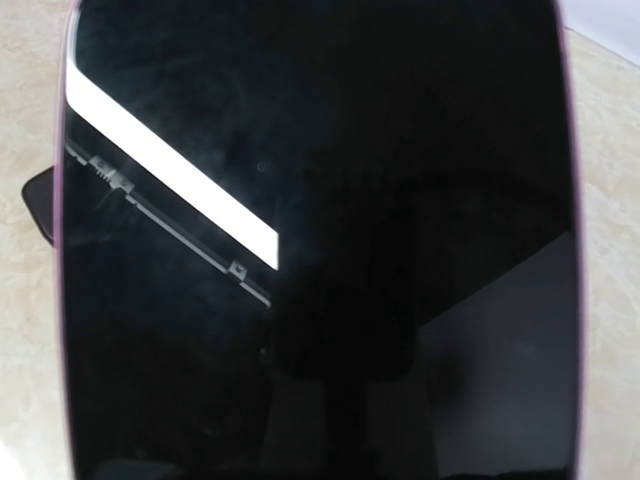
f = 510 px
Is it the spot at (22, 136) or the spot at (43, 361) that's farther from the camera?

The spot at (22, 136).

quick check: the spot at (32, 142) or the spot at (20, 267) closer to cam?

The spot at (20, 267).

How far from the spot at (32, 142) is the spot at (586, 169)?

0.461 m.

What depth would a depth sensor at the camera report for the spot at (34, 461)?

0.246 m.

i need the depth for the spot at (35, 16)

0.519 m.

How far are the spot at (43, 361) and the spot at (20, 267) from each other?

0.077 m.

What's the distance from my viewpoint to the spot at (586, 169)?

0.387 m.

